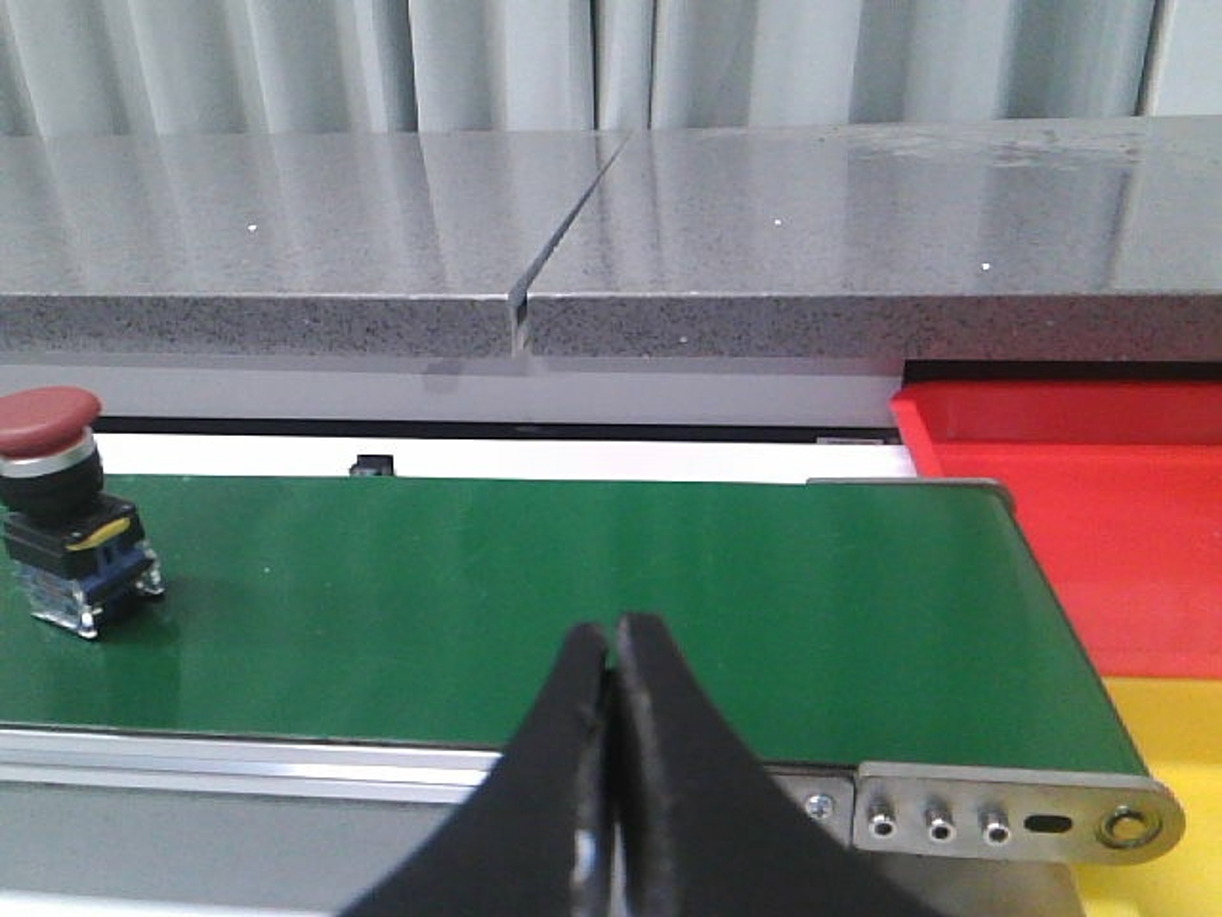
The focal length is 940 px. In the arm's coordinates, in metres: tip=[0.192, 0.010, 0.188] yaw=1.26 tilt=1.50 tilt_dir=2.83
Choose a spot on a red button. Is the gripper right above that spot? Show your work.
Red button: pixel (44, 421)
Where the gripper would land: below the image
Error right in the image: about -0.174 m
Error up in the image: about 0.170 m
Image right, in the arm's axes = (cos(yaw), sin(yaw)) = (cos(1.26), sin(1.26)) = (0.306, 0.952)
Image up, in the arm's axes = (-sin(yaw), cos(yaw)) = (-0.952, 0.306)
Move = error right * image right + error up * image up = -0.174 * (0.306, 0.952) + 0.170 * (-0.952, 0.306) = (-0.215, -0.114) m
Target = tip + move = (0.192, 0.010) + (-0.215, -0.114) = (-0.023, -0.104) m
Distance to move = sqrt((-0.215)^2 + (-0.114)^2) = 0.243 m
Lined up (within 0.02 m)? 0.243 >= 0.02, so no
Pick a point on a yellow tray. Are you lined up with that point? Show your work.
Yellow tray: pixel (1173, 717)
Where the gripper would land: below the image
Error right in the image: about 0.185 m
Error up in the image: about 0.167 m
Image right, in the arm's axes = (cos(yaw), sin(yaw)) = (cos(1.26), sin(1.26)) = (0.306, 0.952)
Image up, in the arm's axes = (-sin(yaw), cos(yaw)) = (-0.952, 0.306)
Move = error right * image right + error up * image up = 0.185 * (0.306, 0.952) + 0.167 * (-0.952, 0.306) = (-0.102, 0.227) m
Target = tip + move = (0.192, 0.010) + (-0.102, 0.227) = (0.090, 0.237) m
Distance to move = sqrt((-0.102)^2 + 0.227^2) = 0.249 m
Lined up (within 0.02 m)? 0.249 >= 0.02, so no
